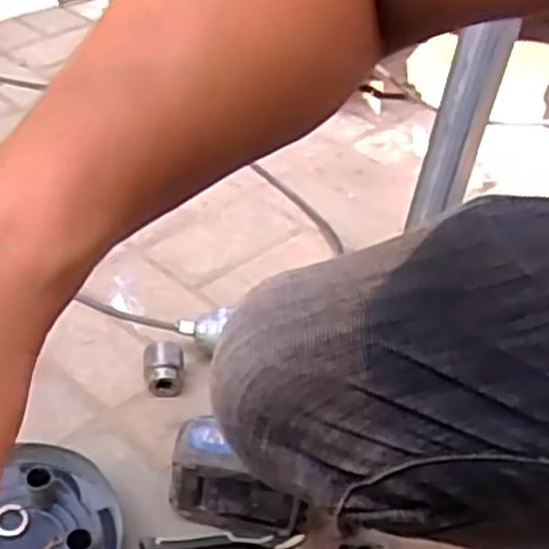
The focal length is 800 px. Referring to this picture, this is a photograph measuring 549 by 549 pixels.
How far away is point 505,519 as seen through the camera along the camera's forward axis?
435 mm

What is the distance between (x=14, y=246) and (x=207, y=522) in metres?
0.489

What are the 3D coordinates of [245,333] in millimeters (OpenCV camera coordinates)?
(-17, 33, 429)

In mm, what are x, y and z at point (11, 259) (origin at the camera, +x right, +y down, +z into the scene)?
(-70, -4, 205)

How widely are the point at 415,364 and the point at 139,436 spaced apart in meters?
0.379

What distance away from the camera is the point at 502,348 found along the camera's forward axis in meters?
0.409

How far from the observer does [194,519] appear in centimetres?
64.7

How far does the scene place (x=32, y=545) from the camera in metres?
0.616

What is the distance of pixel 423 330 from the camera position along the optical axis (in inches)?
16.35

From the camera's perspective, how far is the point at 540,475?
1.317 ft

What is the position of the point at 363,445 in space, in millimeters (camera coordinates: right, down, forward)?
(44, 88, 407)

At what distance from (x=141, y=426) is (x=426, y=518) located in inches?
14.36

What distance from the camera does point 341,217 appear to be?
3.437ft

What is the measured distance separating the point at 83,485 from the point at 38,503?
0.041 metres

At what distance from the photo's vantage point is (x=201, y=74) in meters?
0.265

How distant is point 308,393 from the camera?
0.408 m
